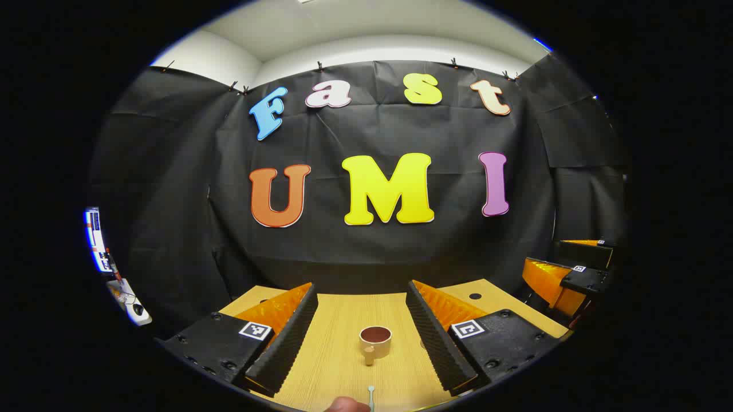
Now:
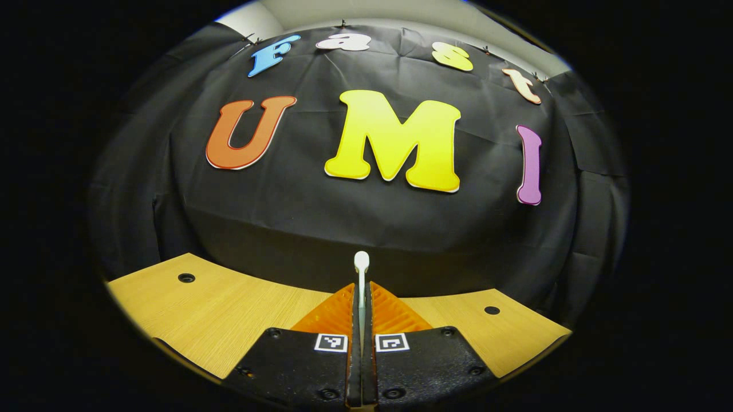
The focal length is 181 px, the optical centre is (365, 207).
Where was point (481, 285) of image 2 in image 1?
[469, 278]
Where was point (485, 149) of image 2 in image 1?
[454, 181]
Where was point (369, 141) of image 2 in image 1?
[368, 198]
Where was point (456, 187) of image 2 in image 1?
[432, 218]
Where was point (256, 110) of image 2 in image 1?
[282, 178]
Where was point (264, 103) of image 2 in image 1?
[286, 171]
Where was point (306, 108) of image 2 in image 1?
[320, 175]
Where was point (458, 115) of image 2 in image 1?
[429, 161]
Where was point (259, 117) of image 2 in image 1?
[286, 184]
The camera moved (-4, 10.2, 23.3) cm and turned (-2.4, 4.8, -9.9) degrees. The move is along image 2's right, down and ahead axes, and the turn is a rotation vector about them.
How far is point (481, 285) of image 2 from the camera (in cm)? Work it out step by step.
Same point in image 1: (469, 278)
Lens distortion: too large to triangulate
Depth by eye ≈ 40.3 cm
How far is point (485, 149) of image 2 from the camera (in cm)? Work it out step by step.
Same point in image 1: (454, 181)
Lens distortion: too large to triangulate
Depth by eye ≈ 38.7 cm
